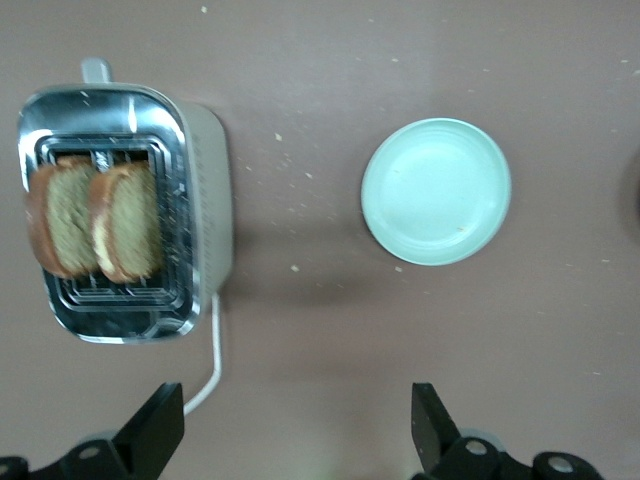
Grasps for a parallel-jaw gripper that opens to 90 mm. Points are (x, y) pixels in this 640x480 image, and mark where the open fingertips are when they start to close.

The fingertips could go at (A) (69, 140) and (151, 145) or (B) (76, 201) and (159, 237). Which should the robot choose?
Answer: B

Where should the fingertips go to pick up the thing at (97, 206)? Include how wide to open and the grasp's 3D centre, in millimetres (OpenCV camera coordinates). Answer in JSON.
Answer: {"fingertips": [[84, 227], [153, 221]], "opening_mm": 62, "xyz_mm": [-183, -18, 346]}

